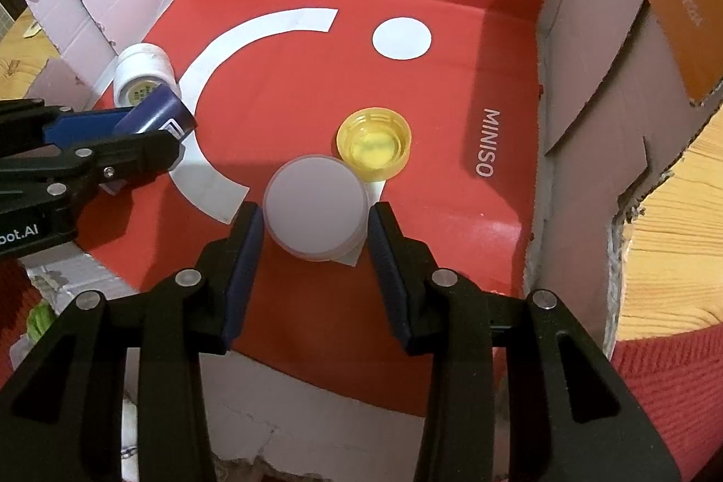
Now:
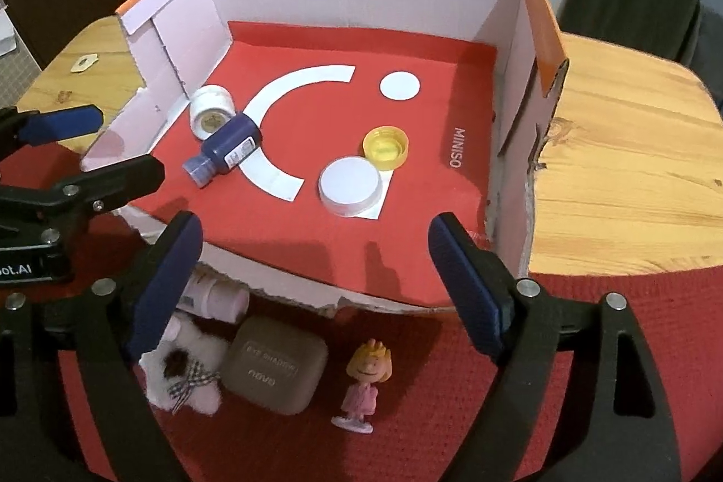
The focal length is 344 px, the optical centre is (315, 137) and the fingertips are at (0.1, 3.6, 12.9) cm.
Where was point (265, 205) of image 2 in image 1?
[191, 228]
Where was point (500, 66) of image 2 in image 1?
[547, 16]
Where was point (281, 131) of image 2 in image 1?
[226, 108]
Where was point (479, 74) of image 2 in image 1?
[518, 27]
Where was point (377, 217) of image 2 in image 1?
[357, 263]
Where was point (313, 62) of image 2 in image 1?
[281, 5]
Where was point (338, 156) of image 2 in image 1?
[303, 151]
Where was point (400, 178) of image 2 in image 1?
[397, 195]
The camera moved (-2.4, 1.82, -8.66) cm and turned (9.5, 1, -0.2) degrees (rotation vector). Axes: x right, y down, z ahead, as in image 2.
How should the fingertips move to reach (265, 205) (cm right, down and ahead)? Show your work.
In image 1: (191, 228)
Lens distortion: small
Corrected for the turn = (191, 228) rotated by (-9.5, -1, 0.2) degrees = (176, 293)
Shift in x = 176 − 265 = -89 px
Pixels from centre = 176 − 315 = -139 px
Depth = (focal length × move right − pixels from centre × move ahead) / shift = (344 × (-2.4) − (-139) × (-8.66)) / (-89) = (-825.6 − 1203.74) / (-89) = -2029.34 / (-89) = 22.8 cm
Right of the camera = (x − centre x) × depth / focal length = (265 − 315) × 22.8 / 344 = -3.3 cm
Down from the camera = (y − centre y) × depth / focal length = (205 − 137) × 22.8 / 344 = 4.5 cm
Offset = (right, down, depth) − fingertips = (-3.3, 4.5, 22.8) − (0.1, 3.6, 12.9) = (-3.4, 0.9, 9.9) cm
Between the fingers? no
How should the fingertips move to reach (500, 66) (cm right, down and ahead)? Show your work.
In image 1: (547, 16)
Lens distortion: too large to triangulate
Estimated depth ≈ 25.0 cm
Right of the camera ≈ 15.2 cm
Down from the camera ≈ -5.9 cm
Offset = (right, down, depth) − fingertips = (15.2, -5.9, 25.0) − (0.1, 3.6, 12.9) = (15.1, -9.5, 12.1) cm
Between the fingers? no
